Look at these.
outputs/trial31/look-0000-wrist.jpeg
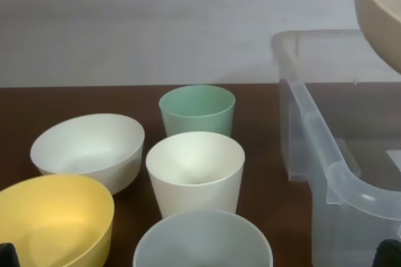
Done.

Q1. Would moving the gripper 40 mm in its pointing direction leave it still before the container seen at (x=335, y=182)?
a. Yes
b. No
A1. a

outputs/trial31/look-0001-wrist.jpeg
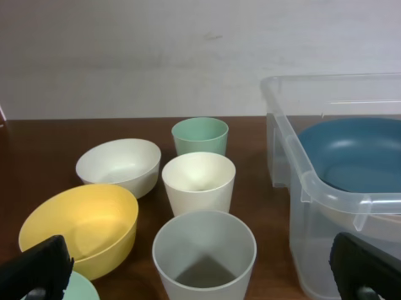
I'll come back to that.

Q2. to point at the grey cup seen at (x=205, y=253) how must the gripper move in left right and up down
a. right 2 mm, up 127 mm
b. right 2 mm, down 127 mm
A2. b

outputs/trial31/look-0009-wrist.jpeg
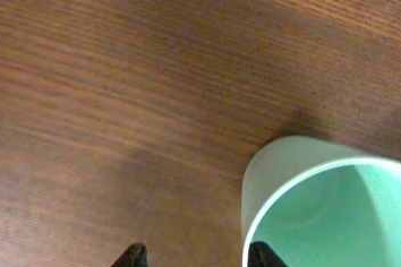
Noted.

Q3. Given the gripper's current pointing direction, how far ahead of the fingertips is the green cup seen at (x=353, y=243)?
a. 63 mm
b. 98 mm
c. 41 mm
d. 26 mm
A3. a

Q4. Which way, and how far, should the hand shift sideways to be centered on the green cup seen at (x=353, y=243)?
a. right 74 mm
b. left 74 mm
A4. a

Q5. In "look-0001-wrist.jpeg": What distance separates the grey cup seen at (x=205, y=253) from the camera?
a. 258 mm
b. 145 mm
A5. a

